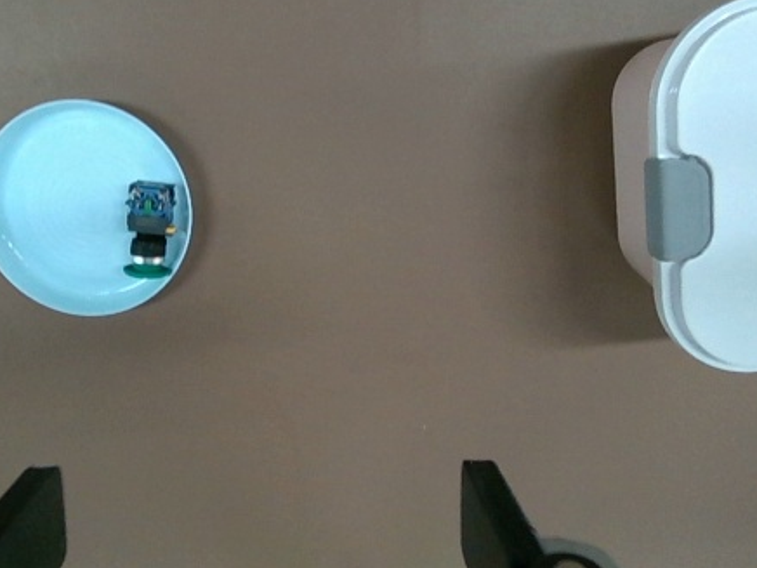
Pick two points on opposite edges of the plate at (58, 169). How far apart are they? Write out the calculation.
Physical size ≈ 18.4 cm
Opposite edges: (83, 99), (83, 315)
Apparent size = 315 - 99 = 216 px
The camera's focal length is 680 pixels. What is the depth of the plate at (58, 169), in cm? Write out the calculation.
Distance from the camera = focal length × physical size / apparent size = 680 × 18.4 / 216 = 57.9 cm
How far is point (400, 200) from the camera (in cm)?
56.8
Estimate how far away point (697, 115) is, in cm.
39.5
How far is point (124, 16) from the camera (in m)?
0.545
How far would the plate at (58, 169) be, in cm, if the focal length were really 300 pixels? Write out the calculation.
Distance from the camera = focal length × physical size / apparent size = 300 × 18.4 / 216 = 25.6 cm
